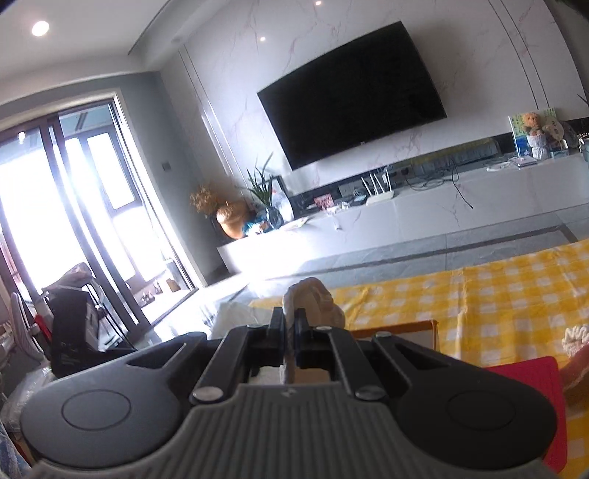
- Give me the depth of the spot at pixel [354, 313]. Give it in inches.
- 22.1 inches
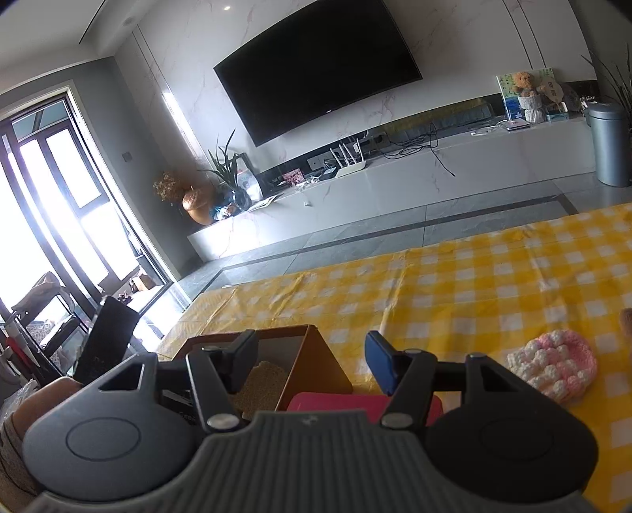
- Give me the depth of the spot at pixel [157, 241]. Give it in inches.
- 93.9 inches
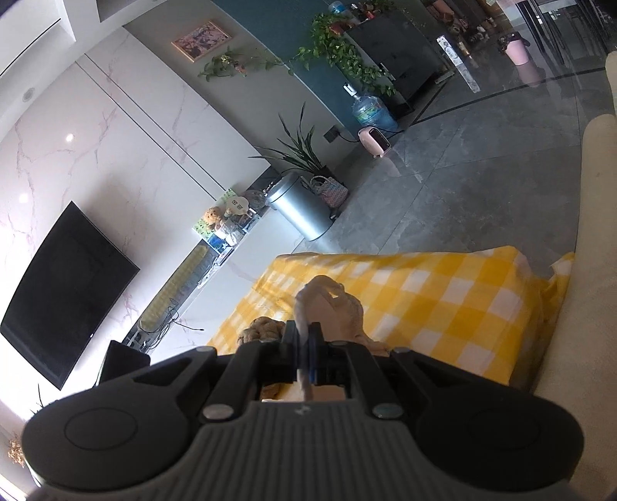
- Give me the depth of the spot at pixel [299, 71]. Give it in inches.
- 81.5 inches
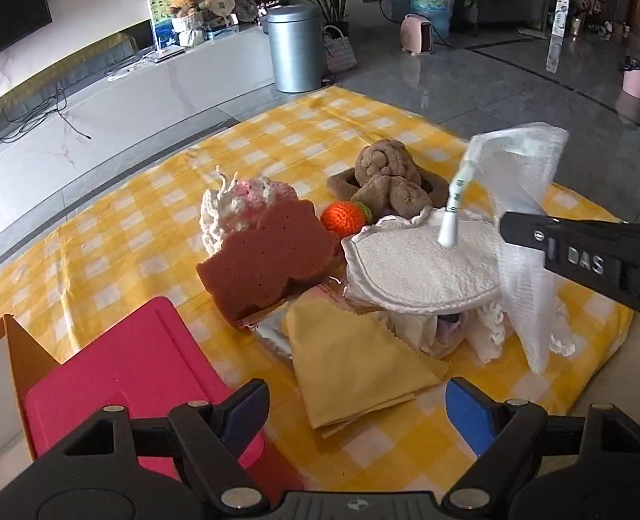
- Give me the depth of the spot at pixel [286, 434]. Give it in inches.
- 10.2 inches
